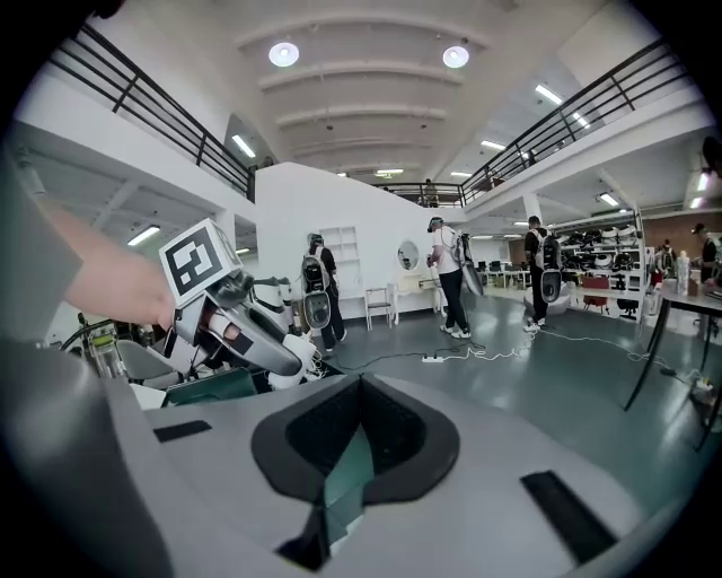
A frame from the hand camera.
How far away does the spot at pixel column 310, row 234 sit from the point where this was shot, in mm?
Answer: Roughly 3053 mm
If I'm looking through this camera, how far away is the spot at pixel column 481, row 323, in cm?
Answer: Roughly 236.6 cm
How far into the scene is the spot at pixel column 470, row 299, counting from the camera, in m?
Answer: Roughly 4.165 m
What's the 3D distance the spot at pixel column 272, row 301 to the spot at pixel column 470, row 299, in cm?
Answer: Roughly 461.5 cm
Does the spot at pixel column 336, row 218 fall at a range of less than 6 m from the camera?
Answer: Yes
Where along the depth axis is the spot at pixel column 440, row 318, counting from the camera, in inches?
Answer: Roughly 114.4 in
